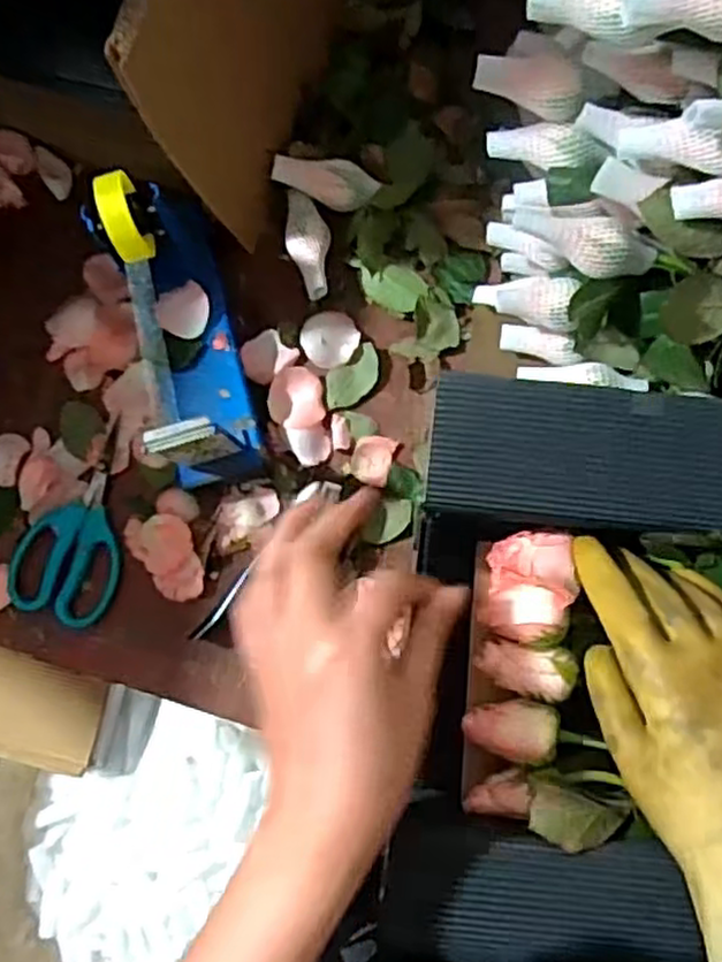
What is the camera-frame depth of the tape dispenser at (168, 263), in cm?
52.8
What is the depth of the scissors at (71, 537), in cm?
56.9
